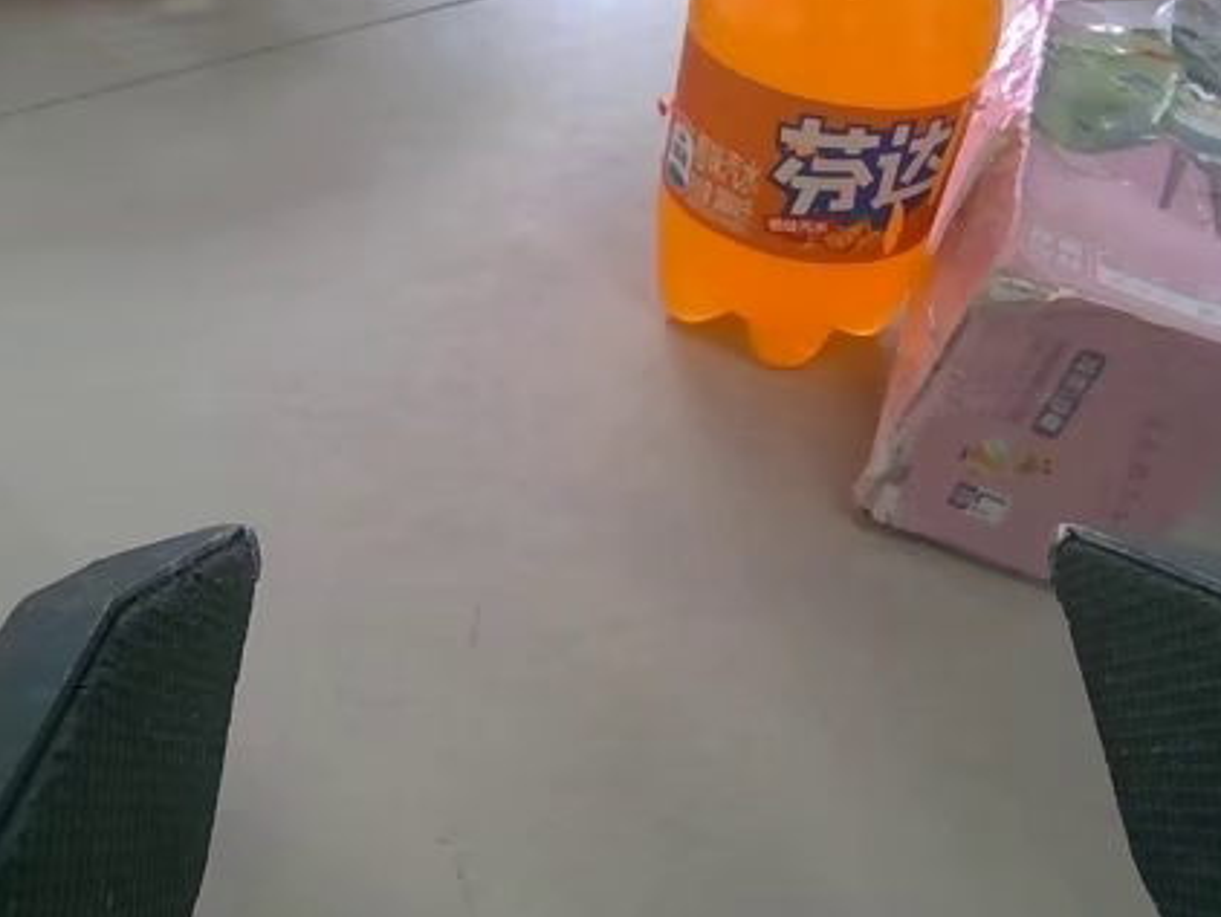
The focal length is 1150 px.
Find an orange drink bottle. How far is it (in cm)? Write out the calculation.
Pixel: (843, 33)
Opposite edges: (691, 21), (968, 105)
Apparent span = √((968 - 691)² + (105 - 21)²) = 289 px
Physical span ≈ 5.2 cm
Distance = focal length × physical span / apparent span = 1150 × 5.2 / 289 = 20.7 cm
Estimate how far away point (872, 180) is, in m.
0.21
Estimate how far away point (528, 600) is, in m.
0.19
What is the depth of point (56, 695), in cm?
6.6
